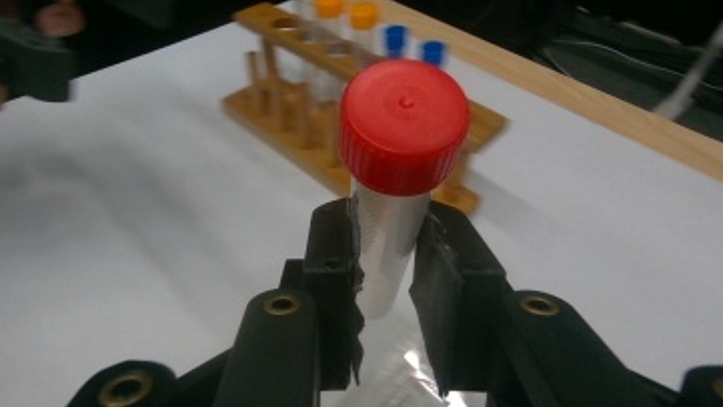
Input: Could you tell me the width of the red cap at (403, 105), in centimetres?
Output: 1.9
